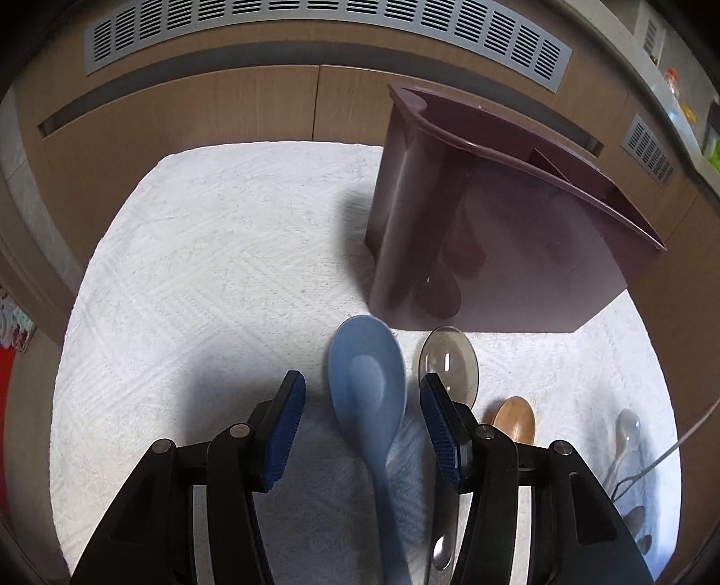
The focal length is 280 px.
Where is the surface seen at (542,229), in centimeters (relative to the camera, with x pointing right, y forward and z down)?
(6.9, 8.7, -2.9)

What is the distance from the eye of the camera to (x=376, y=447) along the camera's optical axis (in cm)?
10.9

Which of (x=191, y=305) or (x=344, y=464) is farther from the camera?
(x=191, y=305)

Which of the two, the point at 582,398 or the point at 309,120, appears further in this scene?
the point at 309,120

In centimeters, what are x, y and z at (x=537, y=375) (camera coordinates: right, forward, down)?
(11.3, 14.7, 4.5)

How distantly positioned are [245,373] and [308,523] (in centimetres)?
7.6

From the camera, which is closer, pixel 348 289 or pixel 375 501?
pixel 375 501

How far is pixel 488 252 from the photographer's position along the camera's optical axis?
99 millimetres

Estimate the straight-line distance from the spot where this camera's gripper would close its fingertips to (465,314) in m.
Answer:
0.063

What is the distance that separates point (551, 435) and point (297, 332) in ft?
0.534

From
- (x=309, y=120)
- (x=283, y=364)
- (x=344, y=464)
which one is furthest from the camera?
(x=309, y=120)

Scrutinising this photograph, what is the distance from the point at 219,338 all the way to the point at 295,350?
41mm

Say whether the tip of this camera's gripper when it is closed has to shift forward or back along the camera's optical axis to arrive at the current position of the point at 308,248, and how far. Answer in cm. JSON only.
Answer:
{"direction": "forward", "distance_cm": 4.3}

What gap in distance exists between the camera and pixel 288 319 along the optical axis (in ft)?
0.469

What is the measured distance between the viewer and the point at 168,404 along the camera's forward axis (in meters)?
0.104

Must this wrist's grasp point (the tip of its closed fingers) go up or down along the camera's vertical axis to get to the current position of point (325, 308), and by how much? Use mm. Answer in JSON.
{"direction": "up", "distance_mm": 33}

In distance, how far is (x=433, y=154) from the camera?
7.2 centimetres

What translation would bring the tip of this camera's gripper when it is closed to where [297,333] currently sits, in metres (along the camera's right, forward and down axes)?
(-0.033, 0.009, -0.020)

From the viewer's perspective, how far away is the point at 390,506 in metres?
0.098

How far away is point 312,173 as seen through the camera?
0.228 metres

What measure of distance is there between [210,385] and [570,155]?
0.253 m

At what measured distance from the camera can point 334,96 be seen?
235mm

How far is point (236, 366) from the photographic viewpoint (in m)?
0.123

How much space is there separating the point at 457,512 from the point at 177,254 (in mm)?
218

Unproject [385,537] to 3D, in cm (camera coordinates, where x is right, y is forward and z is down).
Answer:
(1.1, 8.9, 10.2)

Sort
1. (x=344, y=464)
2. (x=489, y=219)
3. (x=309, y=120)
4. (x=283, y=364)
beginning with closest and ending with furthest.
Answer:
(x=489, y=219)
(x=344, y=464)
(x=283, y=364)
(x=309, y=120)

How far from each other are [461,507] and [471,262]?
114mm
